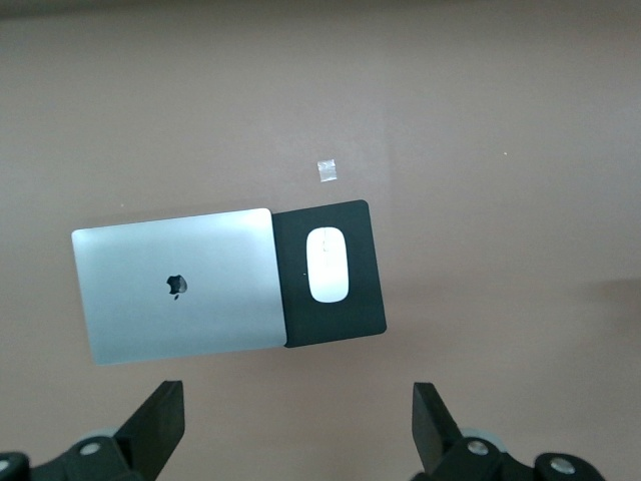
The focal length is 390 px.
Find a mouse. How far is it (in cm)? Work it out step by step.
Pixel: (328, 273)
Edge pixels: (324, 226), (329, 301)
Size in pixels = sqrt((329 - 324)**2 + (301 - 226)**2) = 75 px
Physical size ~ 11.4 cm
Depth = focal length * physical size / size in pixels = 390 * 11.4 / 75 = 59.3 cm
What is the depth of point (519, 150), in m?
0.57
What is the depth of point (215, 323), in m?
0.58
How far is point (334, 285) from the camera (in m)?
0.59
